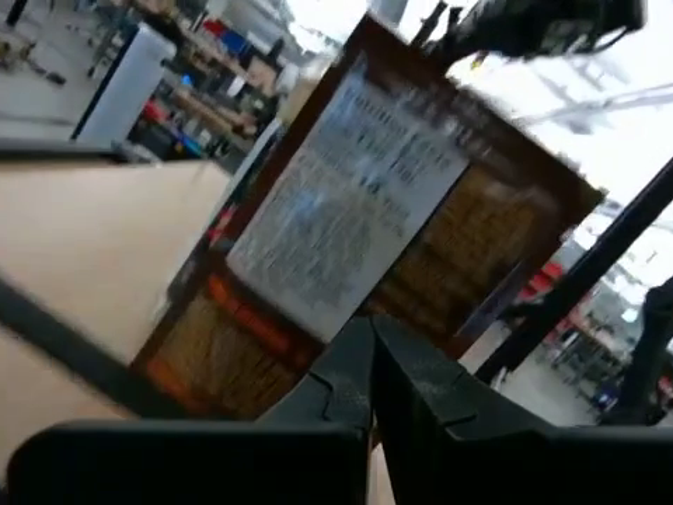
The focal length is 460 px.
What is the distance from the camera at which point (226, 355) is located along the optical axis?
14.3cm

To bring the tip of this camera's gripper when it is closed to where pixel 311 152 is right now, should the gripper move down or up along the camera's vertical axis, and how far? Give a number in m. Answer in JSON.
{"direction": "up", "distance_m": 0.049}

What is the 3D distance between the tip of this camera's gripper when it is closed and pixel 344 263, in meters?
0.029

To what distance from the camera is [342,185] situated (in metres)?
0.131

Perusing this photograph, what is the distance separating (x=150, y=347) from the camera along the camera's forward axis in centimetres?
15.0

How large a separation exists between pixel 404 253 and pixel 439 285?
1.3 cm

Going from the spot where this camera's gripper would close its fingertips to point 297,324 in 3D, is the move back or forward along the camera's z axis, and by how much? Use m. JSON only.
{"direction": "forward", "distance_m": 0.027}

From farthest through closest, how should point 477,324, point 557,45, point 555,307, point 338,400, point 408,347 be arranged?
point 555,307, point 557,45, point 477,324, point 408,347, point 338,400

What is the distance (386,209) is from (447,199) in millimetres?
17

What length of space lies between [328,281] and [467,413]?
77 millimetres

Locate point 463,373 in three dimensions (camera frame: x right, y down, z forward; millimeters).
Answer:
(20, 20, 74)

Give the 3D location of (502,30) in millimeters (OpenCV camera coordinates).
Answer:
(189, -253, 521)

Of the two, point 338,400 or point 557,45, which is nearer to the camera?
point 338,400

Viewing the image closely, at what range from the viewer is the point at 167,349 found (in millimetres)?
148

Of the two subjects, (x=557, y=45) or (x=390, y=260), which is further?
(x=557, y=45)

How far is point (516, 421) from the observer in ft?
0.192

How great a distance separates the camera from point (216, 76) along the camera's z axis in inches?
164.48

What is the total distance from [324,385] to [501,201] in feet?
0.257

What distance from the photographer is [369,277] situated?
0.430 feet

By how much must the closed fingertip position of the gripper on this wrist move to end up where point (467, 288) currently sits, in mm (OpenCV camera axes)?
(29, -10, 15)

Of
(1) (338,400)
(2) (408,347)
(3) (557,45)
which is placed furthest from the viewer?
(3) (557,45)

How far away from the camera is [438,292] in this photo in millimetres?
126

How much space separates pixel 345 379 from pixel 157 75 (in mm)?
1988

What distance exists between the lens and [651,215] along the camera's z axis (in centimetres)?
70.8

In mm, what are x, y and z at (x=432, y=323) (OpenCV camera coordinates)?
(27, 20, 126)

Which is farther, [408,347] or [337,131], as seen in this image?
[337,131]

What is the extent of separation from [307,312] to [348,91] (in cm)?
6.5
